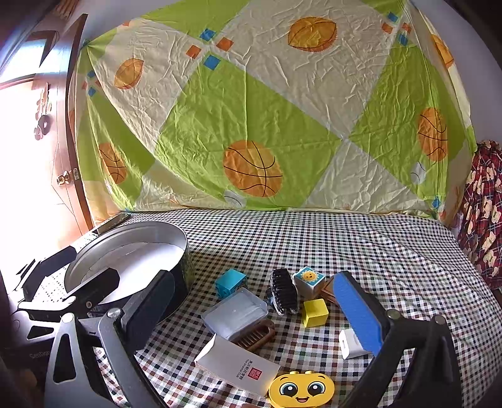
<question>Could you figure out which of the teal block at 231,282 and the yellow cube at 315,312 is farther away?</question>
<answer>the teal block</answer>
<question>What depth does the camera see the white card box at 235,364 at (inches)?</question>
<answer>around 5.8 in</answer>
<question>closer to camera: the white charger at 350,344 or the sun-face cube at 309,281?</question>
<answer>the white charger</answer>
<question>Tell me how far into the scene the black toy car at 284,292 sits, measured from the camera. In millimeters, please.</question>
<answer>around 234 mm</answer>
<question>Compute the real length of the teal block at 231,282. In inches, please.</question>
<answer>around 1.9 in</answer>
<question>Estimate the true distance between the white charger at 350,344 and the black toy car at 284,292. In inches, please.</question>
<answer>around 4.3 in</answer>
